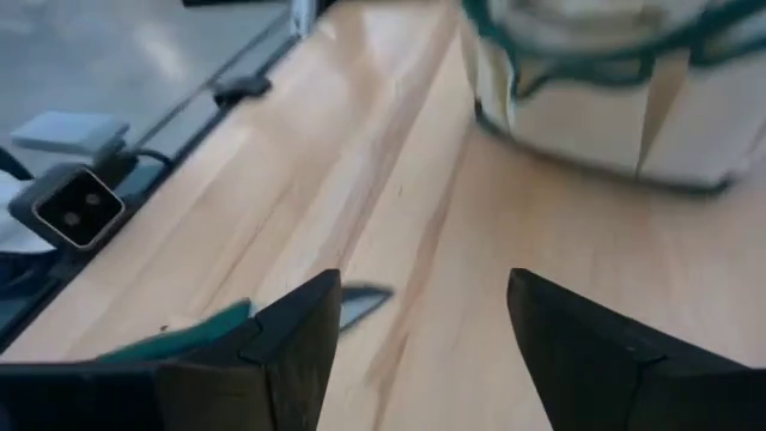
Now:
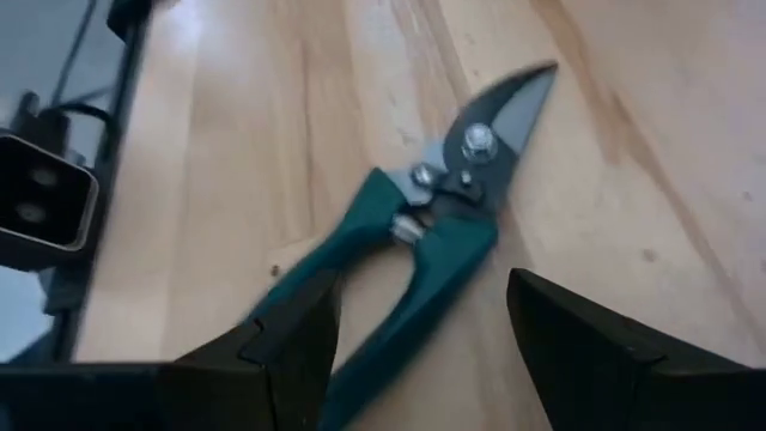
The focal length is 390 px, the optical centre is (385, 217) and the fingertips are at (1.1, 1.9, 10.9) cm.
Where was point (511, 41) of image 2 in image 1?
[388, 258]
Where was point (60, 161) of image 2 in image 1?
[108, 192]
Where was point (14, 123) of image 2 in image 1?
[99, 161]
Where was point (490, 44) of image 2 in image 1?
[377, 253]
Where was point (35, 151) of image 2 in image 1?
[96, 183]
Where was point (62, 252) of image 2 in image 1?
[76, 248]
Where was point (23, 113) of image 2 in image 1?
[111, 152]
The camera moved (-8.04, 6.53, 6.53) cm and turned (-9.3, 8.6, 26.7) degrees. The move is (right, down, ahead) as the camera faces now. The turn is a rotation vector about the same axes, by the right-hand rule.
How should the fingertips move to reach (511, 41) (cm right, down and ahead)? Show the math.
Match in image 1: (388, 258)
Lens distortion: small
Without the rotation = (388, 258) rotated by (9.3, -8.6, -26.7) degrees = (335, 205)
Disparity in x = 335 − 511 = -176 px
Pixels from centre = 335 − 385 = -50 px
Depth = (focal length × move right − pixels from centre × move ahead) ÷ disparity = (390 × (-8.04) − (-50) × 6.53) ÷ (-176) = (-3135.6 − (-326.5)) ÷ (-176) = -2809.1 ÷ (-176) = 16.0 cm
Right of the camera = (x − centre x) × depth ÷ focal length = (511 − 385) × 16.0 ÷ 390 = 5.2 cm
Down from the camera = (y − centre y) × depth ÷ focal length = (41 − 217) × 16.0 ÷ 390 = -7.2 cm
From the fingertips = (right, down, depth) − fingertips = (5.2, -7.2, 16.0) − (1.1, 1.9, 10.9) = (4.1, -9.1, 5.1) cm
Would the fingertips close on that exact spot? no
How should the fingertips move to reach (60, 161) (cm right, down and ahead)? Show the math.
Match in image 1: (108, 192)
Lens distortion: small
Without the rotation = (108, 192) rotated by (9.3, -8.6, -26.7) degrees = (18, 282)
Disparity in y = 282 − 161 = 121 px
Pixels from centre = 282 − 217 = 65 px
Depth = (focal length × move down − pixels from centre × move ahead) ÷ disparity = (390 × 6.53 − 65 × 6.53) ÷ 121 = (2546.7 − 424.45) ÷ 121 = 2122.25 ÷ 121 = 17.5 cm
Right of the camera ≈ -14.8 cm
Down from the camera ≈ -2.6 cm
From the fingertips = (right, down, depth) − fingertips = (-14.8, -2.6, 17.5) − (1.1, 1.9, 10.9) = (-15.9, -4.5, 6.6) cm
Would the fingertips close on that exact spot? no
